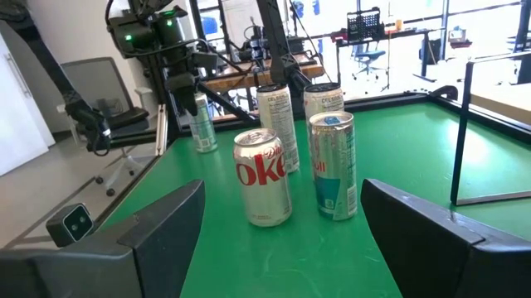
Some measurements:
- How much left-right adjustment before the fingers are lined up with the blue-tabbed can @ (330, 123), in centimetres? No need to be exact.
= 7 right
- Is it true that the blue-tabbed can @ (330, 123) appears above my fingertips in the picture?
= yes
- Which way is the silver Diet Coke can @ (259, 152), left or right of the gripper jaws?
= left
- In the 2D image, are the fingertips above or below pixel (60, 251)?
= above
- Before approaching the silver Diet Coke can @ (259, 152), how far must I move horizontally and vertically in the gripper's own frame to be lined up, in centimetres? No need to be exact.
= 2 left, 6 down
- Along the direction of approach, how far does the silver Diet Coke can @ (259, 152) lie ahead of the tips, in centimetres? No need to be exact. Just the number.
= 21
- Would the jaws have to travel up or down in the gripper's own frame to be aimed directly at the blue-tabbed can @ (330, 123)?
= down
